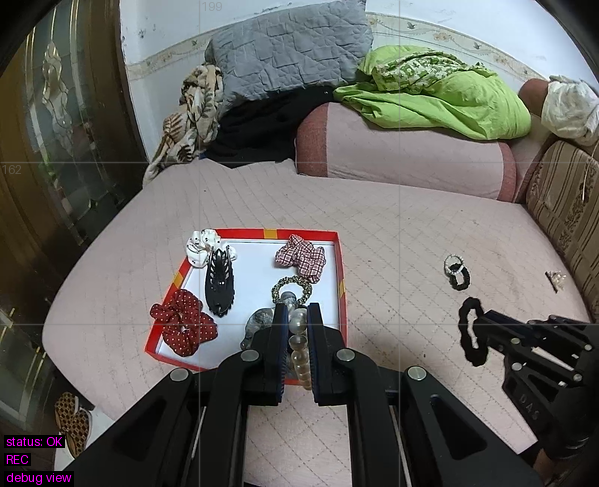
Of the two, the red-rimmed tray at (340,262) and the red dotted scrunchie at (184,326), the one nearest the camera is the red dotted scrunchie.
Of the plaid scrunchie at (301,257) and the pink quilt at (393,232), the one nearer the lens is the plaid scrunchie.
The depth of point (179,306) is twenty-nine centimetres.
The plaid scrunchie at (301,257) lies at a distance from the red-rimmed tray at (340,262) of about six centimetres.
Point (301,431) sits twenty centimetres from the camera.
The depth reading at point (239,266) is thirty-nine centimetres.
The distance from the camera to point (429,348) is twenty-seven centimetres.
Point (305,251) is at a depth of thirty-seven centimetres.
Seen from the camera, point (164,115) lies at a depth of eighty-eight centimetres.
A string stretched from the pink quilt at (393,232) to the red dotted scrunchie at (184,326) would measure forty-two centimetres.
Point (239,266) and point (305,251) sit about twelve centimetres from each other.
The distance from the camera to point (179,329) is twenty-seven centimetres.
